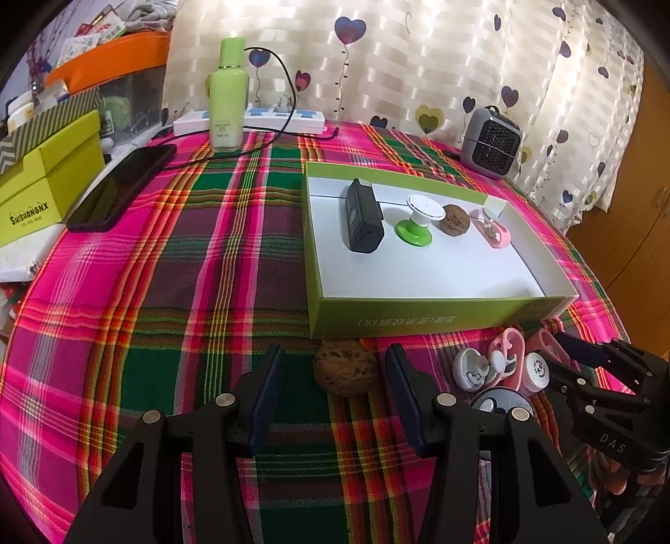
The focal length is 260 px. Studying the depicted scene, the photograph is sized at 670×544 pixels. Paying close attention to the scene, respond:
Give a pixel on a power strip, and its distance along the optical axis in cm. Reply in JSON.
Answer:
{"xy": [251, 119], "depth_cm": 32.6}

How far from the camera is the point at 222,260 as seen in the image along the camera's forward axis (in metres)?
0.160

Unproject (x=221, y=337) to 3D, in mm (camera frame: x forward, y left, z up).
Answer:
(126, 60, -28)

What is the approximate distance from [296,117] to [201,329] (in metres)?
0.358

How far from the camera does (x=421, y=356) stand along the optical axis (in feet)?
0.456

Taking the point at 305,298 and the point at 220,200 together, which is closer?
the point at 305,298

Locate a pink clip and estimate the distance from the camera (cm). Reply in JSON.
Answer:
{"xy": [494, 230], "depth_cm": 22.6}

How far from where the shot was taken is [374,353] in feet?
0.445

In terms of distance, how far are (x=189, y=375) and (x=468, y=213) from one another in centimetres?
29.7

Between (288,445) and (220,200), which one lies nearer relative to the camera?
(288,445)

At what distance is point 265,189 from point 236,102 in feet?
0.459

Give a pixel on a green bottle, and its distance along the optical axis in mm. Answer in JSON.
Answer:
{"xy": [226, 96], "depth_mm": 221}

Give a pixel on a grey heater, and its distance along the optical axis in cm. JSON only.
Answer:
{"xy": [490, 142], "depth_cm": 36.1}

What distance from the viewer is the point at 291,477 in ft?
0.288

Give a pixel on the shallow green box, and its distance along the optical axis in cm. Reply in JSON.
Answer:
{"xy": [419, 318], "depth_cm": 13.0}

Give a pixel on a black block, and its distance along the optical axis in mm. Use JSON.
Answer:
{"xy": [363, 218], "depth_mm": 169}

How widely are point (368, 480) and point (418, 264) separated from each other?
151 millimetres

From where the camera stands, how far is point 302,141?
326 mm

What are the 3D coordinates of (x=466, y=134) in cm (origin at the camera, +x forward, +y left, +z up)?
(37.9, -24.7, 28.0)

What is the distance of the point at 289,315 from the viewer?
0.465ft

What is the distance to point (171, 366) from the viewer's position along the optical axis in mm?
108

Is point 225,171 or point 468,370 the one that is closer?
point 468,370

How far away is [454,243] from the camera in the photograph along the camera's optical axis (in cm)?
21.9
